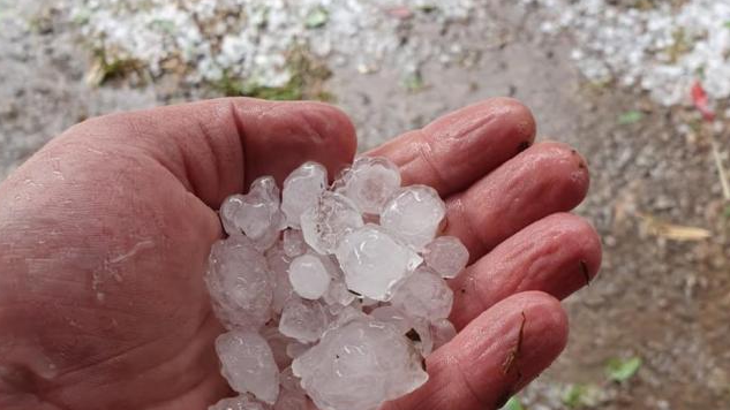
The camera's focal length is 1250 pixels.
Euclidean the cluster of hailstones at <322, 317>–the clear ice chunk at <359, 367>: 0.8 inches
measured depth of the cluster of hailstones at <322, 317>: 11.5 inches
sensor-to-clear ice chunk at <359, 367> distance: 11.0 inches
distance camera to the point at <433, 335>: 11.7 inches
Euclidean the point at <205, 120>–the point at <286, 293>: 1.8 inches
